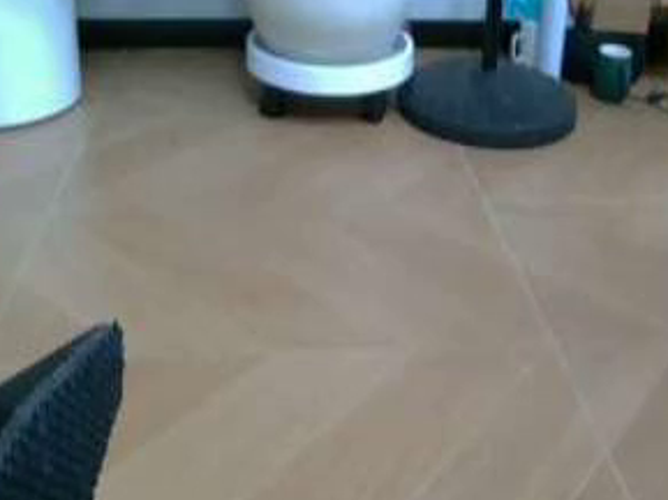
please estimate depth for the spot at (x=412, y=72)
Give it in metres. Answer in JSON.
Answer: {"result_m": 1.80}
please estimate depth for the spot at (x=107, y=204)
Give it in metres. Answer in JSON.
Answer: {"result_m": 1.37}
please estimate depth for the spot at (x=290, y=343)
Give it in metres. Answer in JSON.
Answer: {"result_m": 1.05}
